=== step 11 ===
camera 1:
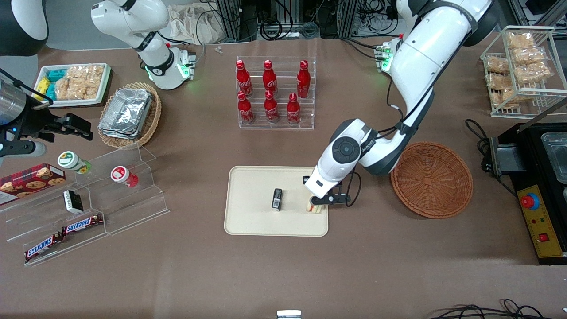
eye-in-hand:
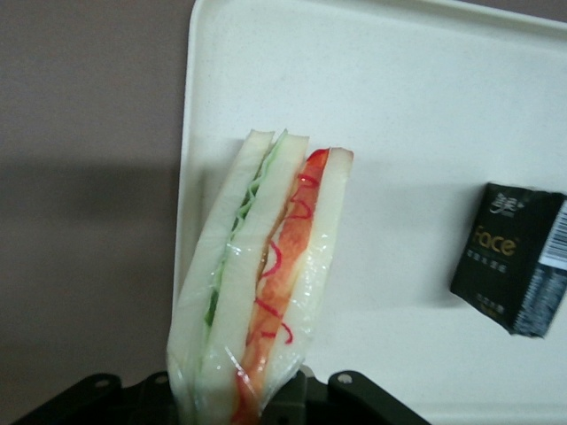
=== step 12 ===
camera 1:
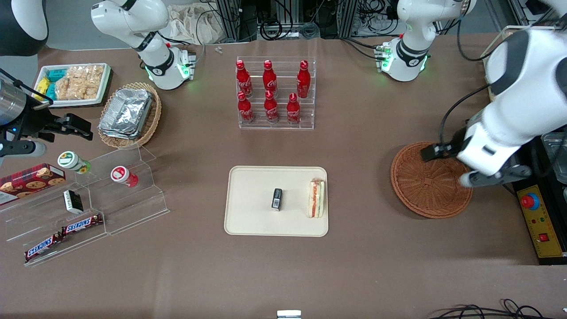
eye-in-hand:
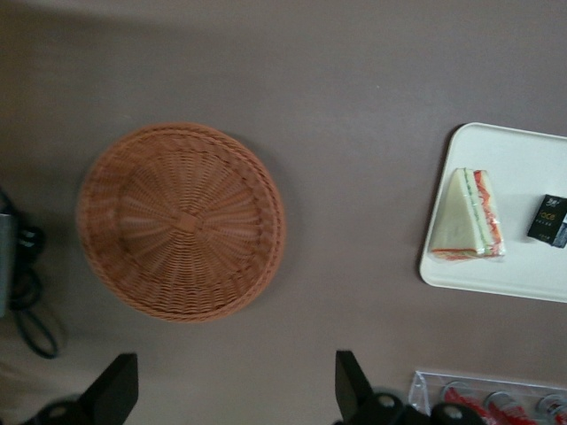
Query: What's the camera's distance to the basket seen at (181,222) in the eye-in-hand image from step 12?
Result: Roughly 532 mm.
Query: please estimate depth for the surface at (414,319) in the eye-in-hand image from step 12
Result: Roughly 586 mm.
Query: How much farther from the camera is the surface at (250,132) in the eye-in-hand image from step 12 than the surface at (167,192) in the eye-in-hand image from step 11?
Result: 322 mm.
